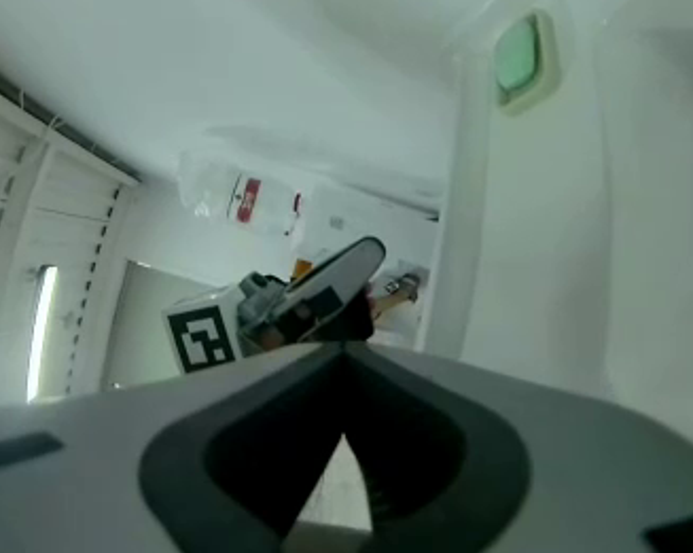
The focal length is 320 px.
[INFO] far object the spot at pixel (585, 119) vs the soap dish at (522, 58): soap dish at (522, 58)
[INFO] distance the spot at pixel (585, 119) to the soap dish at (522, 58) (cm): 11
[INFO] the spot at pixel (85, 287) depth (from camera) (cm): 338
